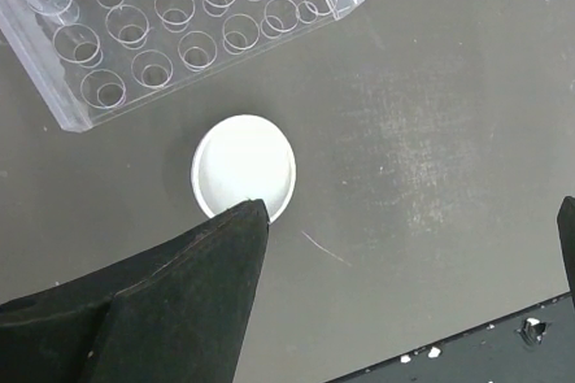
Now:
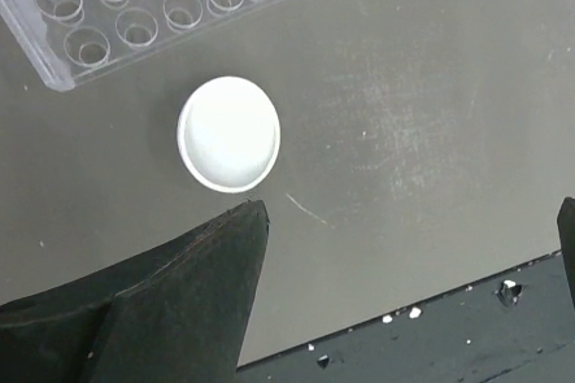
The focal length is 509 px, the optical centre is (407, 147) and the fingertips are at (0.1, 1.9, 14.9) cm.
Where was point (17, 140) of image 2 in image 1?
[35, 182]
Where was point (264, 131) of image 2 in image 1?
[279, 168]
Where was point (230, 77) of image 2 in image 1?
[245, 115]
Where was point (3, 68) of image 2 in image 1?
[23, 111]
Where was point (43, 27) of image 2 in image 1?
[61, 71]
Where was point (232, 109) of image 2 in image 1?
[248, 147]
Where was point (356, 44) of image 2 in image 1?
[372, 79]
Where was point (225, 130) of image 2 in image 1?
[239, 168]
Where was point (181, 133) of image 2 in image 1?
[195, 172]
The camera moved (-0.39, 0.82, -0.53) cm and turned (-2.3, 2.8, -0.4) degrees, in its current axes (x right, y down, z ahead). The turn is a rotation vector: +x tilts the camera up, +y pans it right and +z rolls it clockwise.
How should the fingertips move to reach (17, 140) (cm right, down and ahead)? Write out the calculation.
Match in image 1: (35, 182)
Lens distortion: small
With the camera's turn undone = (35, 182) rotated by (2.3, -2.8, 0.4) degrees = (-4, 160)
Disparity in x = -4 − 17 = -21 px
Pixels from centre = -4 − 407 = -411 px
Depth = (focal length × move right − pixels from centre × move ahead) ÷ disparity = (509 × (-0.39) − (-411) × (-0.53)) ÷ (-21) = (-198.51 − 217.83) ÷ (-21) = -416.34 ÷ (-21) = 19.8 cm
Right of the camera ≈ -15.4 cm
Down from the camera ≈ -0.3 cm
From the fingertips = (right, down, depth) − fingertips = (-15.4, -0.3, 19.8) − (0.1, 1.9, 14.9) = (-15.5, -2.2, 4.9) cm
Between the fingers? no
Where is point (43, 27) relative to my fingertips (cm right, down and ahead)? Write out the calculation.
Match in image 1: (61, 71)
Lens distortion: small
With the camera's turn undone = (61, 71) rotated by (2.3, -2.8, 0.4) degrees = (21, 44)
Disparity in x = 21 − 43 = -22 px
Pixels from centre = 21 − 407 = -386 px
Depth = (focal length × move right − pixels from centre × move ahead) ÷ disparity = (509 × (-0.39) − (-386) × (-0.53)) ÷ (-22) = (-198.51 − 204.58) ÷ (-22) = -403.09 ÷ (-22) = 18.3 cm
Right of the camera ≈ -13.3 cm
Down from the camera ≈ -4.4 cm
From the fingertips = (right, down, depth) − fingertips = (-13.3, -4.4, 18.3) − (0.1, 1.9, 14.9) = (-13.4, -6.3, 3.4) cm
Between the fingers? no
